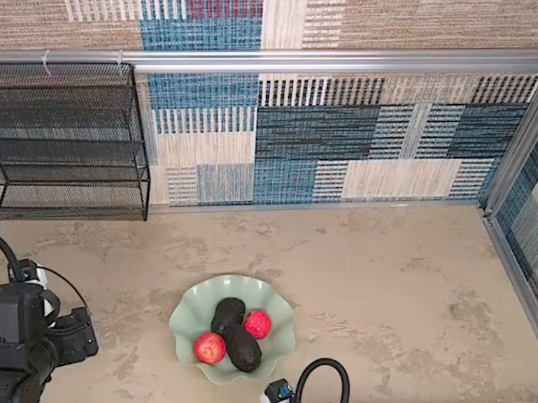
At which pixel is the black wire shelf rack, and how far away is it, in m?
(64, 140), 1.123 m
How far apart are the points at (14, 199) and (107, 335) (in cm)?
43.4
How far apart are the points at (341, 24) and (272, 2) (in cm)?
13.3
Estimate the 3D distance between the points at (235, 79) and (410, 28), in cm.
32.5
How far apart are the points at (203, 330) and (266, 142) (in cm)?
43.0
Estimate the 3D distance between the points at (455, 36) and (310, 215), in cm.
46.2
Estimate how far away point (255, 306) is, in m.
1.024
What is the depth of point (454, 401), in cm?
93.3
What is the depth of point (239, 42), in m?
0.963
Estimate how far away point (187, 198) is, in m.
1.253
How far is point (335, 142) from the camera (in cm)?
114.9
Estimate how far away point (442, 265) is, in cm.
112.8
